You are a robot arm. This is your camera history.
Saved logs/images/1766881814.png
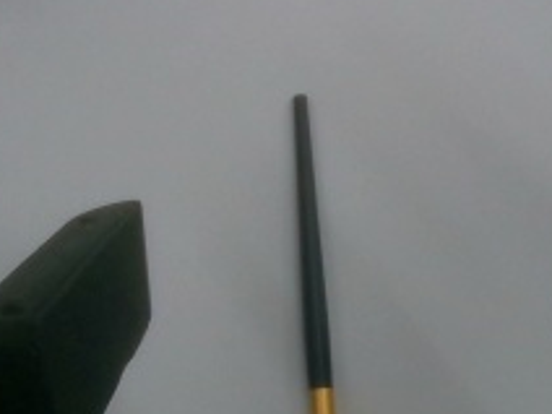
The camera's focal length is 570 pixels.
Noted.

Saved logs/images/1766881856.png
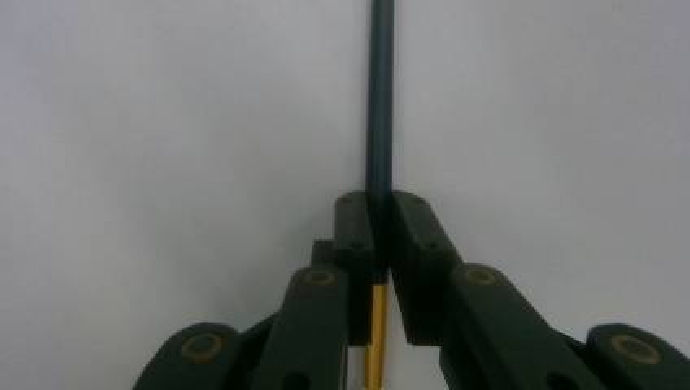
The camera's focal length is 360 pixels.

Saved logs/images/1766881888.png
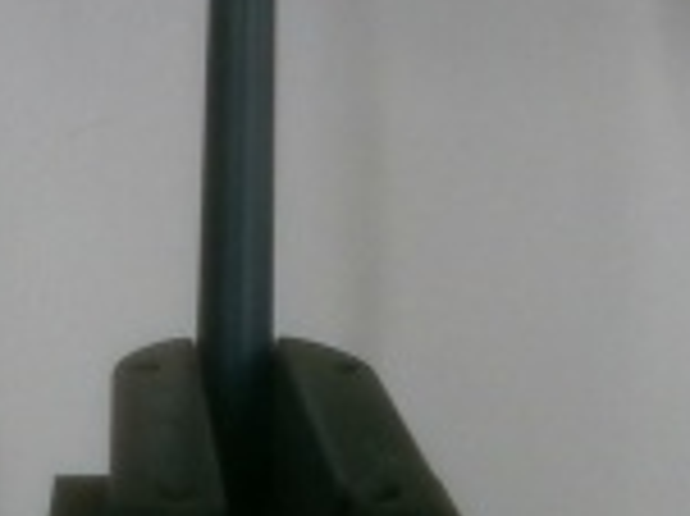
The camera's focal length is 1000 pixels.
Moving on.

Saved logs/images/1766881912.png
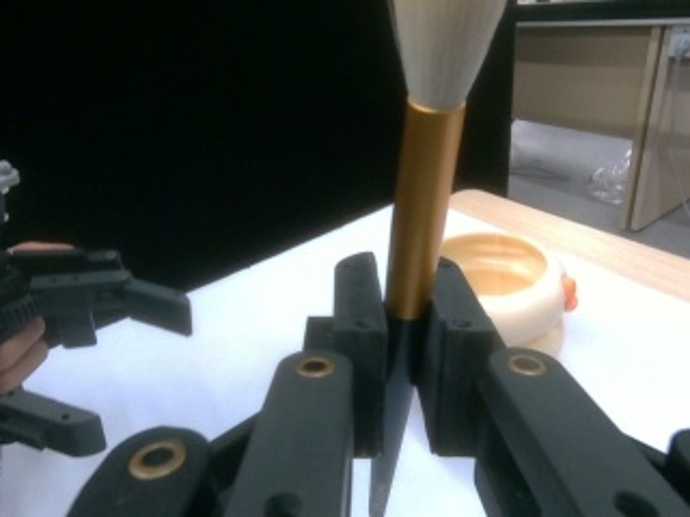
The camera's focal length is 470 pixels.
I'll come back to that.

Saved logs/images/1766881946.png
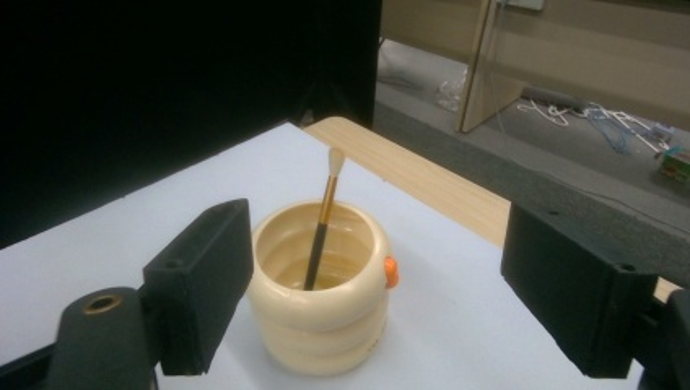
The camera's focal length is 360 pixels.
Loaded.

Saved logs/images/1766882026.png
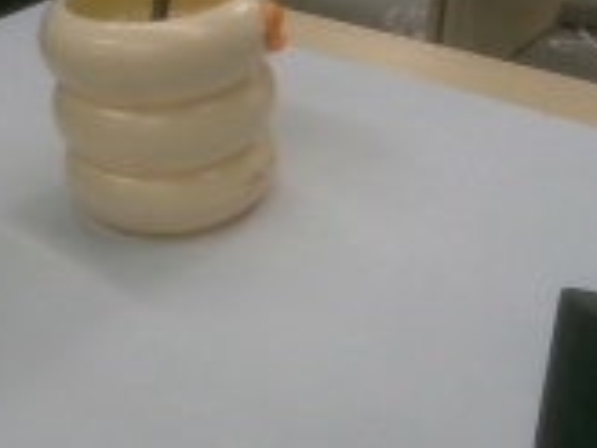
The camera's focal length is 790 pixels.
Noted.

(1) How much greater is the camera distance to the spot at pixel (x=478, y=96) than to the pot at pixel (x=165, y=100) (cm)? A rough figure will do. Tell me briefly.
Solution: About 16 centimeters.
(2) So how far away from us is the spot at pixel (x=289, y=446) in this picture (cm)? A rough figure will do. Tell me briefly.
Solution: Maybe 26 centimeters.
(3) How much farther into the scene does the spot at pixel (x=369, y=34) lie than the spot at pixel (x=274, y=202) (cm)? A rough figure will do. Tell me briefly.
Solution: 23 centimeters farther.
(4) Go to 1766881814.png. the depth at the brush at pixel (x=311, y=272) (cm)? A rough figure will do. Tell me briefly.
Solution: The brush at pixel (x=311, y=272) sits about 19 centimeters away.
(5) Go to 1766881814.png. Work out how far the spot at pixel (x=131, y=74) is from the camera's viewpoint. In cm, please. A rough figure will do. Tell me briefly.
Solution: 22 centimeters from the camera.
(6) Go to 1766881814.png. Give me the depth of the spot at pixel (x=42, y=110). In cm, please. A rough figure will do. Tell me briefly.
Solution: Its depth is about 21 centimeters.
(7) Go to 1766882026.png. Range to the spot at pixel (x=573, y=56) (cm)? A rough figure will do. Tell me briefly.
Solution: 223 centimeters, roughly.
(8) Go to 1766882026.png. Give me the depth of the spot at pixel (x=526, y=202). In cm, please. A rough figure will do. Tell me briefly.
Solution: Around 39 centimeters.
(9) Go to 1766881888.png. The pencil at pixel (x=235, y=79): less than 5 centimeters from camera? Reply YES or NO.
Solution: NO.
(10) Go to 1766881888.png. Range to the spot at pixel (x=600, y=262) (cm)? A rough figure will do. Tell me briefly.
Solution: Somewhere near 23 centimeters.
